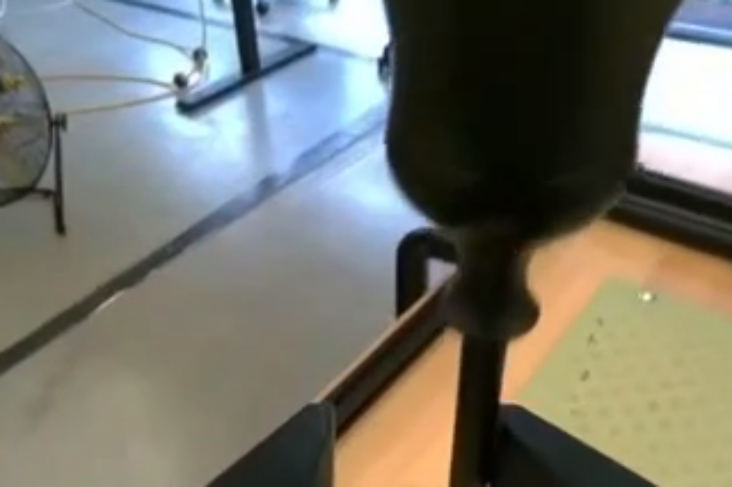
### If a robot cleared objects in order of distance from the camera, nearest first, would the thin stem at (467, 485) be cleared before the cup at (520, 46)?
No

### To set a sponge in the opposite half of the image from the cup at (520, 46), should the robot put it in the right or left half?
Left

